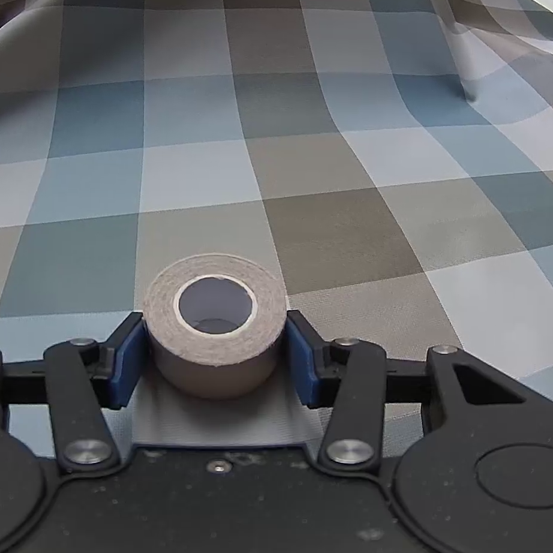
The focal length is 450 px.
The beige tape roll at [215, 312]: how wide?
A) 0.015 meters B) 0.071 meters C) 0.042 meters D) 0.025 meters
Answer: C
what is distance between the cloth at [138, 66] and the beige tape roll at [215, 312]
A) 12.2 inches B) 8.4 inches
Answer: B
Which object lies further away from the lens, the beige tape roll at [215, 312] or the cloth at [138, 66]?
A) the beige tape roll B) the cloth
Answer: B
